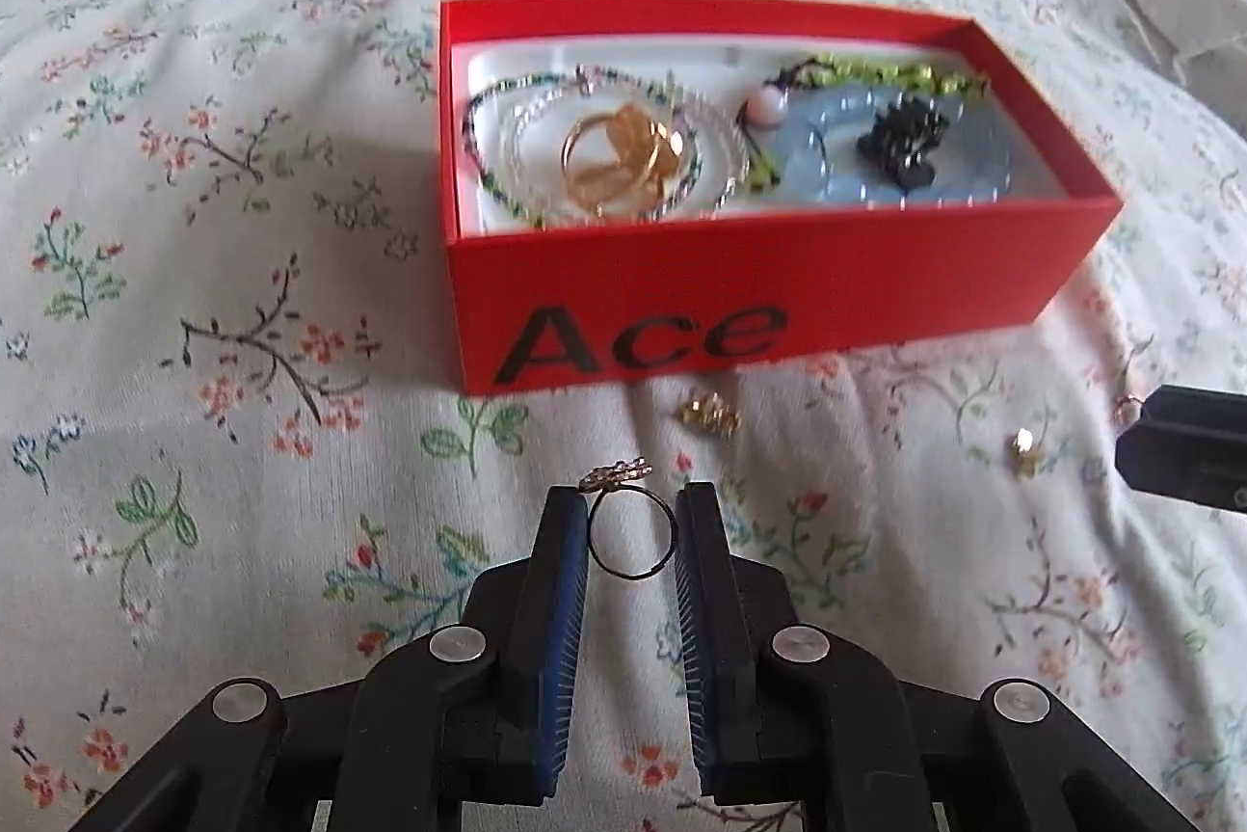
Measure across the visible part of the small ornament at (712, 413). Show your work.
Real size ≈ 1.6 cm
Endpoints: (682, 402), (740, 424)
Apparent size = √((740 − 682)² + (424 − 402)²) = 62 px
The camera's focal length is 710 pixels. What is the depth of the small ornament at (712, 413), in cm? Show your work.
Distance from the camera = focal length × real size ÷ apparent size = 710 × 1.6 ÷ 62 = 18.3 cm
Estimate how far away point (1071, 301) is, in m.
0.22
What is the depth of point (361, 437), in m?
0.16
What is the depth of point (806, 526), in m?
0.16
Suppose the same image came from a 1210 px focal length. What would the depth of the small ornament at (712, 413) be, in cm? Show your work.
Distance from the camera = focal length × real size ÷ apparent size = 1210 × 1.6 ÷ 62 = 31.2 cm
